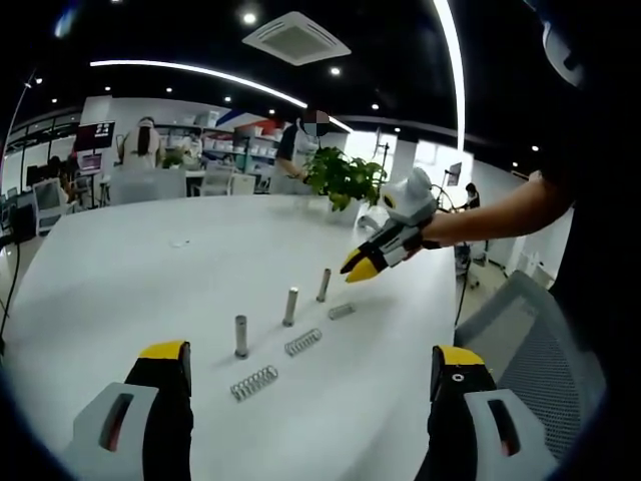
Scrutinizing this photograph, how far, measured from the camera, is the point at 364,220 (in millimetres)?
968

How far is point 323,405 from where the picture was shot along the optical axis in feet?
0.549

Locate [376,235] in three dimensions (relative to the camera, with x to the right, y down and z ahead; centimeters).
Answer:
(9.6, -2.1, 34.1)

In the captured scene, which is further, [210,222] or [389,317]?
[210,222]

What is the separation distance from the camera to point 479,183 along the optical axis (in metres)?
3.646

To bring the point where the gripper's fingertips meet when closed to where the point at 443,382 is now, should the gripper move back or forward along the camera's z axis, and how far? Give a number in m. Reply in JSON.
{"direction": "back", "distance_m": 0.052}

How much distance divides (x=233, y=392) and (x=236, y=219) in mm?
629

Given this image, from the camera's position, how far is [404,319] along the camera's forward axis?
0.330 m

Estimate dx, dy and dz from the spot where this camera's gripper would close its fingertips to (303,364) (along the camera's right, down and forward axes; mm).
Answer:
(-19, 73, 100)

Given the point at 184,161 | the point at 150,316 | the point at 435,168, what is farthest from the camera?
the point at 435,168

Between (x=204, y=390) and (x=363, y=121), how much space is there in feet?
19.462

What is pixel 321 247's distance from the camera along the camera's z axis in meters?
0.594

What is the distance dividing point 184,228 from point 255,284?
353 millimetres

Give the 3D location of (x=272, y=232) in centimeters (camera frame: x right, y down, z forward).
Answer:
(-13.8, -4.8, 63.7)

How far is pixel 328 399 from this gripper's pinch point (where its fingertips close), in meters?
0.111

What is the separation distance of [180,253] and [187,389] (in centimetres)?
41.8

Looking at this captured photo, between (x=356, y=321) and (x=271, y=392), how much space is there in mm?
176

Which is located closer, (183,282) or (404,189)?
(404,189)

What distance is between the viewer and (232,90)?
3.667 metres

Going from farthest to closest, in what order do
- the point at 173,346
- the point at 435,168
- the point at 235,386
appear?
the point at 435,168 → the point at 235,386 → the point at 173,346

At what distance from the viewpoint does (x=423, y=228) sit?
0.945 feet

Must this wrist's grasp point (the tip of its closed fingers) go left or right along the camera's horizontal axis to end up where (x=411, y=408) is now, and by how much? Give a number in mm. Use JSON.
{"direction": "right", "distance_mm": 98}

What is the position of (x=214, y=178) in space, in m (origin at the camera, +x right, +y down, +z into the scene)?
(-1.461, -0.990, 2.636)

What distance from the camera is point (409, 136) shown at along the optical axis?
14.407 feet

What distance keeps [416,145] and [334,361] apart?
546.9 centimetres

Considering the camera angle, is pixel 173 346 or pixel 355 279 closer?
pixel 173 346

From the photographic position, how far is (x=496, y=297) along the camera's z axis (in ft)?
0.872
